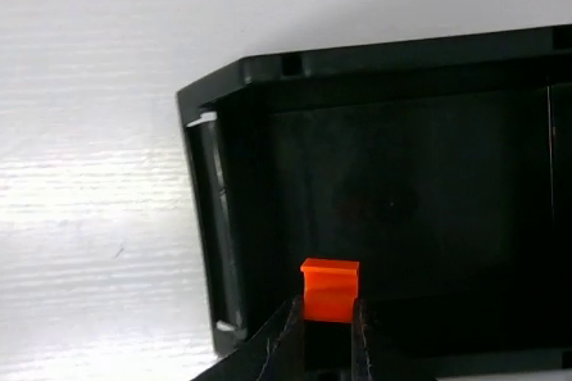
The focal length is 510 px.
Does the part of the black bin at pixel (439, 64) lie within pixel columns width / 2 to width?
yes

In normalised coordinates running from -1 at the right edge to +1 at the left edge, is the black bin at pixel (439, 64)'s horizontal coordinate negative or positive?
negative

